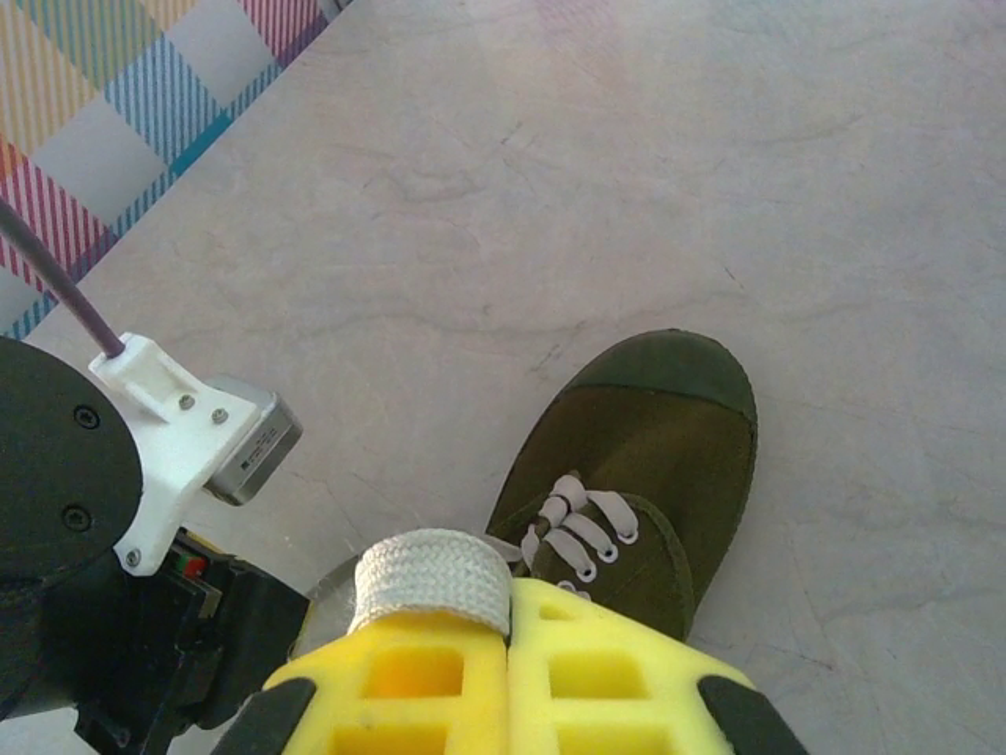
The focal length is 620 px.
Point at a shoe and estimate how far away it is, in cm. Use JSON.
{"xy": [620, 507], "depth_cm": 23.5}
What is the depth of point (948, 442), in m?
0.27
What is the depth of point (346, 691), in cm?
6.2
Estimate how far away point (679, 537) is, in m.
0.24
